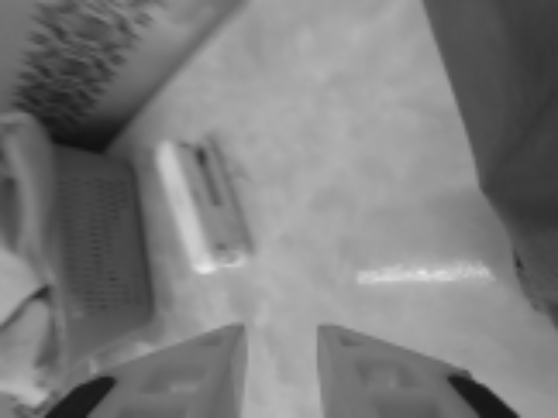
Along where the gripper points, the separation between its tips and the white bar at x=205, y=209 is 0.150 meters.
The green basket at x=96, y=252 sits 0.298 meters from the gripper's fingertips.
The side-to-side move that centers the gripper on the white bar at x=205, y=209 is 0.052 meters left.
